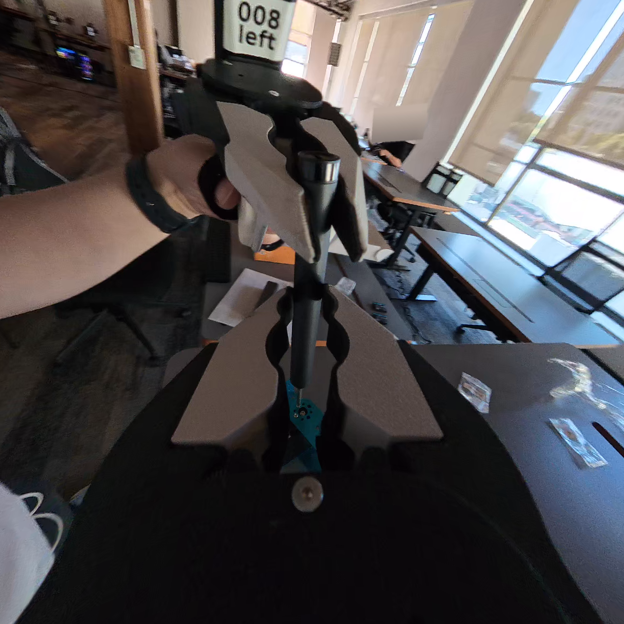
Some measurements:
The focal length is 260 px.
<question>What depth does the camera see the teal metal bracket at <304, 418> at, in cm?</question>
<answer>22.5 cm.</answer>
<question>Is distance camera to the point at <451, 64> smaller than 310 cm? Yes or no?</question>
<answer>No.</answer>
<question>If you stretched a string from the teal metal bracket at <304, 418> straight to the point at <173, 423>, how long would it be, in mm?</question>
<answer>172 mm.</answer>
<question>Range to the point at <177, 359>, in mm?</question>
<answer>300 mm.</answer>
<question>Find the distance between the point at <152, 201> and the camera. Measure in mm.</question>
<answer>208 mm.</answer>
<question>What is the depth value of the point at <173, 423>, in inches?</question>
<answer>2.6 in.</answer>
